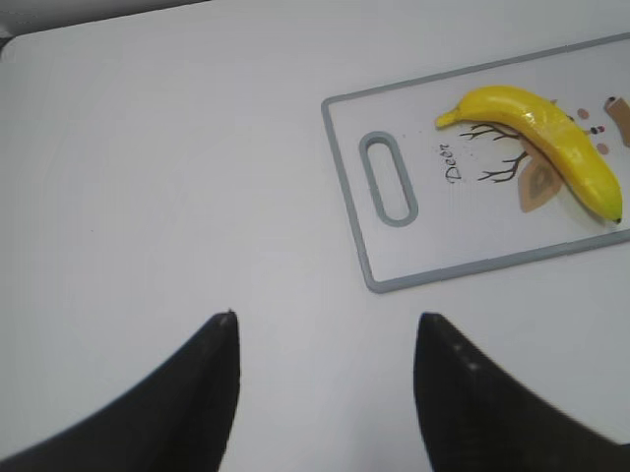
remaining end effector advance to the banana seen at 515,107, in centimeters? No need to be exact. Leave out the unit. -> 38
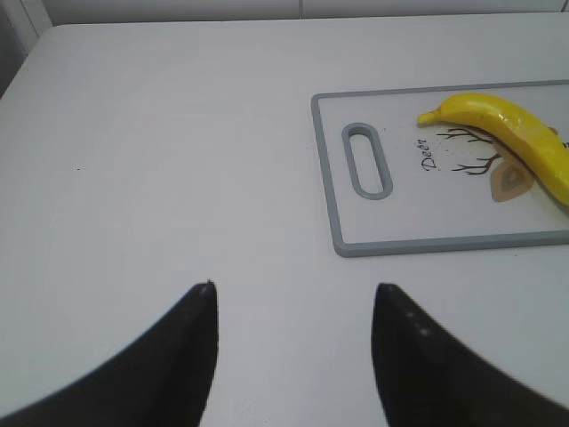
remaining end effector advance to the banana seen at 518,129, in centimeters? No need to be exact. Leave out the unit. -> 34
